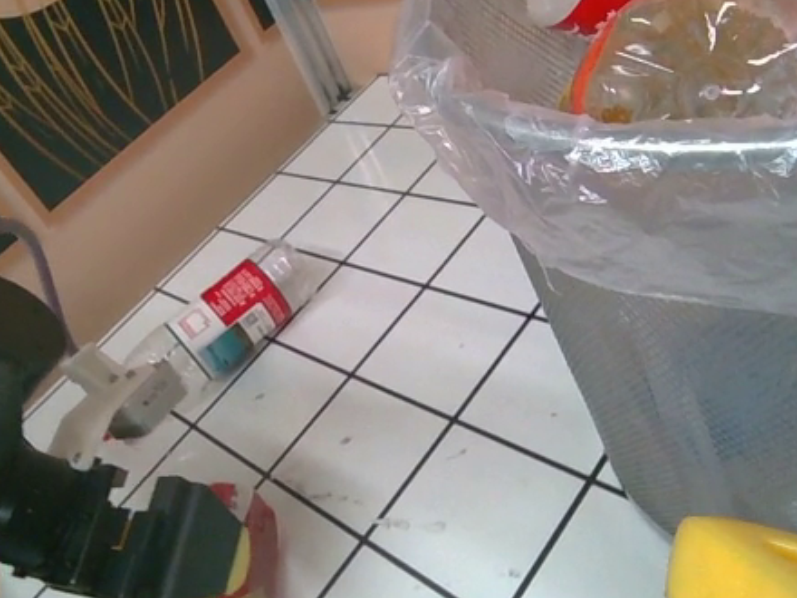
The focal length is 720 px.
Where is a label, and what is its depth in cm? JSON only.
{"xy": [243, 307], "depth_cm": 58.9}
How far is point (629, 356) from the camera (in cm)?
25.9
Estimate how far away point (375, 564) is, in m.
0.43
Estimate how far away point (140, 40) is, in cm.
79.1
